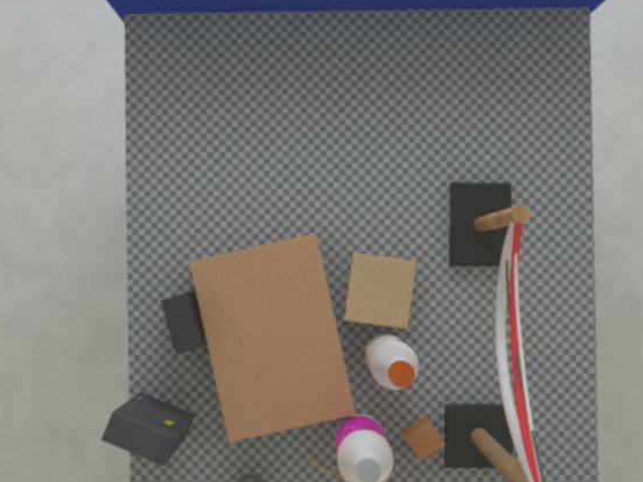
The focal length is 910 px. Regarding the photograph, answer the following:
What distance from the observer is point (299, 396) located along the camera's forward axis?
4.021ft

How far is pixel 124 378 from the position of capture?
1.989 metres

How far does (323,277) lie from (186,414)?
270 mm

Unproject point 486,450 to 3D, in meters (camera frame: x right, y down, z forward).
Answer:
(0.210, 0.266, 1.149)

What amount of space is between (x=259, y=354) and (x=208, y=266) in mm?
138

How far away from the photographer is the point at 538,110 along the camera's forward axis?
1.289 meters

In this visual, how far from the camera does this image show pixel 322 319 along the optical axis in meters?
1.229

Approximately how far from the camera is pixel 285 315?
48.37 inches

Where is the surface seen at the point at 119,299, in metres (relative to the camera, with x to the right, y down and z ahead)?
(-0.445, 0.128, 1.994)

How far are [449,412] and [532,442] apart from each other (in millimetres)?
317

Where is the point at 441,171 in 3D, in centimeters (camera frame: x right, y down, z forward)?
(17.0, -9.9, 128.6)

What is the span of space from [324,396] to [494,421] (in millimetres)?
243

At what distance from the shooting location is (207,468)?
127.1cm

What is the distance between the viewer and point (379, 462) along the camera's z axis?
3.584 ft

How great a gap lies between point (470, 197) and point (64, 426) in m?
1.153

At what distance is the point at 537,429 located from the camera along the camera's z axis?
1.276 meters

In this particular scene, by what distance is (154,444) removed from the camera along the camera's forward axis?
3.593 ft

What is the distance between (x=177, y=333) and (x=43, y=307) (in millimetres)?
902
